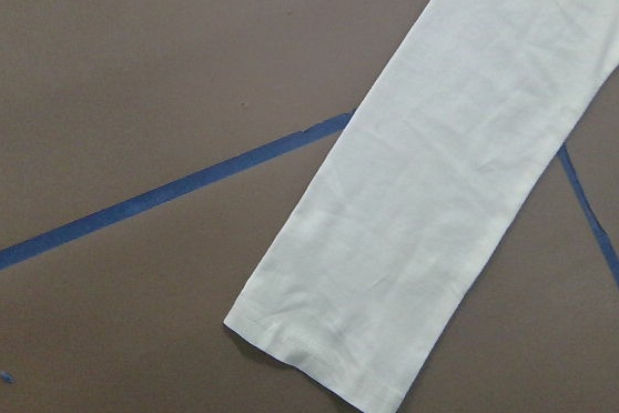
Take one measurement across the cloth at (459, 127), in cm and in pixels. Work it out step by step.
Real size ≈ 12.8 cm
Edge pixels: (383, 72), (534, 182)
Size in pixels = sqrt((534 - 383)^2 + (182 - 72)^2) = 187 px
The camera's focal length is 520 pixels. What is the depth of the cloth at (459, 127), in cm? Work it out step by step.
Depth = focal length * real size / size in pixels = 520 * 12.8 / 187 = 35.6 cm
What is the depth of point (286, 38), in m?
0.334
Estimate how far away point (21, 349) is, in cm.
28.4
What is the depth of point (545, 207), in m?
0.357
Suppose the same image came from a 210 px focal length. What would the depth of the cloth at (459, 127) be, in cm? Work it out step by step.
Depth = focal length * real size / size in pixels = 210 * 12.8 / 187 = 14.4 cm
